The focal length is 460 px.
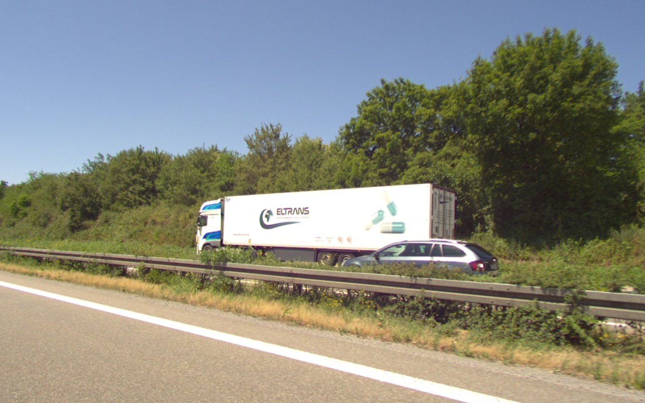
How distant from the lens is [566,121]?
24838mm

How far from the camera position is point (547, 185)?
26.6 meters

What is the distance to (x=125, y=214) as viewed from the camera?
59.9 m

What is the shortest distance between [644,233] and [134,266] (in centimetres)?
2507

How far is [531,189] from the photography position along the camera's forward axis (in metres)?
27.6

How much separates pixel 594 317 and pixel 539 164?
2306 centimetres

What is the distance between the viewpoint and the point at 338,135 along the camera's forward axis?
132 feet

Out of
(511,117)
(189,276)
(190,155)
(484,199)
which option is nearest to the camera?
(189,276)

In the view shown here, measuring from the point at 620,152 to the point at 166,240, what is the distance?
1587 inches

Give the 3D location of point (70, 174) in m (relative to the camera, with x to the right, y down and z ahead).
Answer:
(-43.20, -4.55, 75.41)

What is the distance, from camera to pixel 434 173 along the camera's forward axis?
30.7m

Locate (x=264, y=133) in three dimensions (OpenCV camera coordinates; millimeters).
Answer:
(-6461, -7235, 50325)

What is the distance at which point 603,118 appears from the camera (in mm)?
25618

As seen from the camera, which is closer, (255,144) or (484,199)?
(484,199)

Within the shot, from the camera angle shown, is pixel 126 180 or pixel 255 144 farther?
pixel 126 180

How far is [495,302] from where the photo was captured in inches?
255

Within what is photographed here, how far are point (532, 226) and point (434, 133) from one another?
54.4 ft

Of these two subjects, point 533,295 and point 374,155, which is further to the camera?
point 374,155

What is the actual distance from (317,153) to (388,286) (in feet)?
117

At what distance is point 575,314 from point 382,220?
15327mm

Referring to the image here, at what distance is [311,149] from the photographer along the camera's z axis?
43.5 m

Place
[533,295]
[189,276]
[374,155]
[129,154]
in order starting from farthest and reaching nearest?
[129,154]
[374,155]
[189,276]
[533,295]

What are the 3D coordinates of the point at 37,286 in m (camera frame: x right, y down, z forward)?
(-7.42, 2.15, 11.30)
